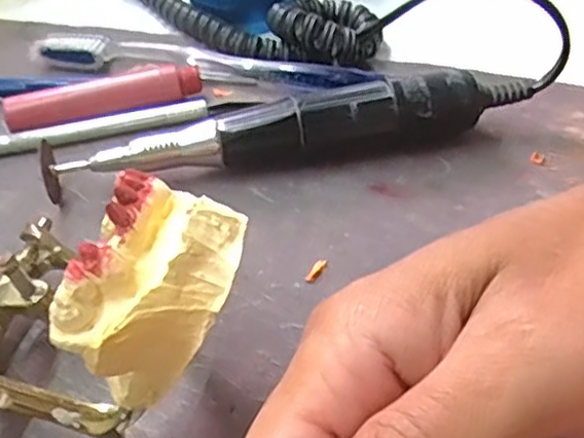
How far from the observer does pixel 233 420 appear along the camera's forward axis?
0.209m

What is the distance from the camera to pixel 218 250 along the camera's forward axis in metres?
0.162

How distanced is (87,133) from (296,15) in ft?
0.350

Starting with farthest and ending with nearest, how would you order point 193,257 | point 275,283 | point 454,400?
point 275,283 → point 193,257 → point 454,400

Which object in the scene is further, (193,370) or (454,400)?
(193,370)

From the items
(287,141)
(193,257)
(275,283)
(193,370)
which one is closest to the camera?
(193,257)

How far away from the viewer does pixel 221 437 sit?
0.206m

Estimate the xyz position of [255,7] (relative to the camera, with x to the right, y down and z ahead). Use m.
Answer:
(-0.019, -0.108, 0.349)

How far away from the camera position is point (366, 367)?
0.449 ft

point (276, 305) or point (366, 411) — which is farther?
point (276, 305)

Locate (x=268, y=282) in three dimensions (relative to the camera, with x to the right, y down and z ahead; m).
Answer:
(-0.008, 0.023, 0.244)

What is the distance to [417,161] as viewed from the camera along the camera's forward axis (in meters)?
0.279

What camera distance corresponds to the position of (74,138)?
0.973ft

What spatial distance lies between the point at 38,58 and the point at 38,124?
0.184 feet

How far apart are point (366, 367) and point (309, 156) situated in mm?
149

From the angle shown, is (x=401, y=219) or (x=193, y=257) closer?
(x=193, y=257)

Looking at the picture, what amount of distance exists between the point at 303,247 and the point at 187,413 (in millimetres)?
76

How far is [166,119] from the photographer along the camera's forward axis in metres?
0.301

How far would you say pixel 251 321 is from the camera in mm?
233

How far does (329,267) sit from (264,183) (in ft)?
0.161

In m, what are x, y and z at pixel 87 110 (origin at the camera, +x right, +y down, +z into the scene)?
(-0.091, -0.048, 0.301)

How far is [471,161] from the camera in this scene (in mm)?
280
